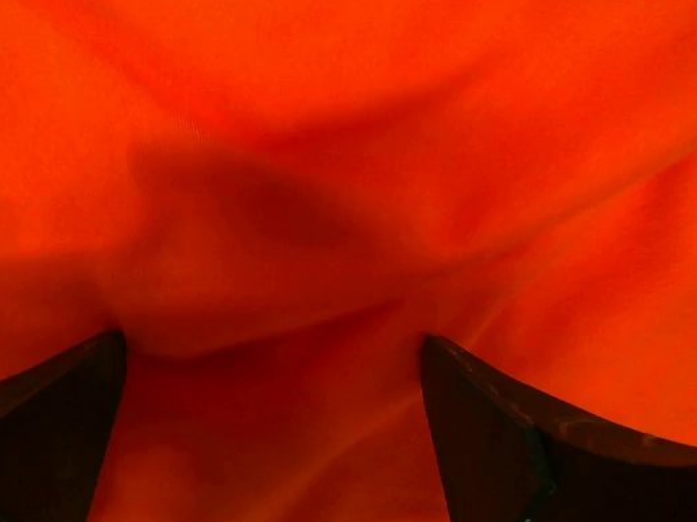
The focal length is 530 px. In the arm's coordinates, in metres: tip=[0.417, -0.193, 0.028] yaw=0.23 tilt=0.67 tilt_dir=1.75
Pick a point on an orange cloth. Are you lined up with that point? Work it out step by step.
Orange cloth: at (279, 167)
Where the gripper would land if lowered vertically: (270, 343)
Error right in the picture ≈ 0.002 m
Error up in the picture ≈ 0.049 m
Picture right, in the arm's axes = (cos(yaw), sin(yaw)) = (cos(0.23), sin(0.23)) = (0.974, 0.228)
Picture up, in the arm's axes = (-sin(yaw), cos(yaw)) = (-0.228, 0.974)
Move = error right × picture right + error up × picture up = 0.002 × (0.974, 0.228) + 0.049 × (-0.228, 0.974) = (-0.009, 0.048) m
Goal = tip + move = (0.417, -0.193) + (-0.009, 0.048) = (0.408, -0.145) m
Length of the move = √((-0.009)² + 0.048²) = 0.049 m
Lined up (within 0.02 m)? 0.049 ≥ 0.02, so no
